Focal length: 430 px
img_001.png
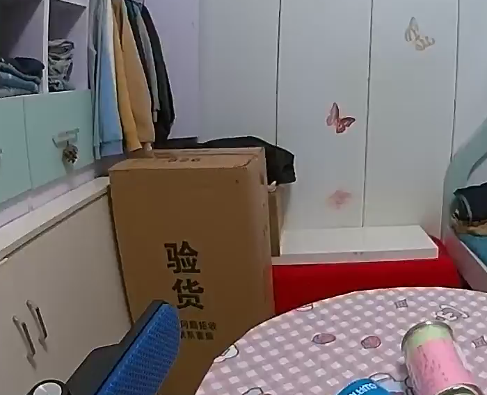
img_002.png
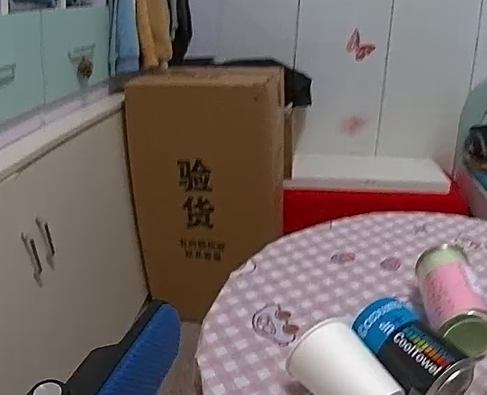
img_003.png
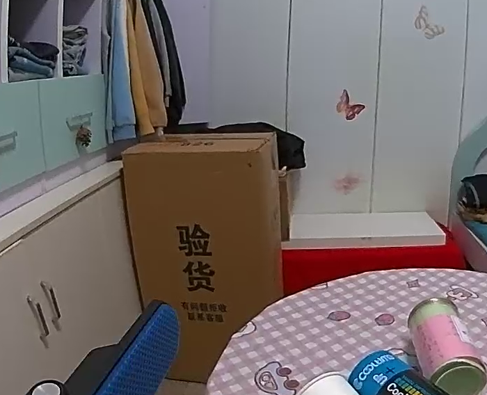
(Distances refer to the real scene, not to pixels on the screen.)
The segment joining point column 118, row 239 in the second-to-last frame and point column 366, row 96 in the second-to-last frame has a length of 1.18m.
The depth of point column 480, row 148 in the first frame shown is 1.70m.
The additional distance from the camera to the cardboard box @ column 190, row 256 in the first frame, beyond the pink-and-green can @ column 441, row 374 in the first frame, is 0.89m.
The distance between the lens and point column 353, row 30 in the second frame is 1.66m.
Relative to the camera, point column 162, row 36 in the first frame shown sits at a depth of 1.72m.
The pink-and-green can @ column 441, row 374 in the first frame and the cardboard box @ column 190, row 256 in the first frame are 0.95m apart.
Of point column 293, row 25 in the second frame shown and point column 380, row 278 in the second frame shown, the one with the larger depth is point column 293, row 25 in the second frame shown.
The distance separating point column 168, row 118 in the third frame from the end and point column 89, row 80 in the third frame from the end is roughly 0.45m.
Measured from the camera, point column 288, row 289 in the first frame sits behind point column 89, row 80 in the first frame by 0.27m.
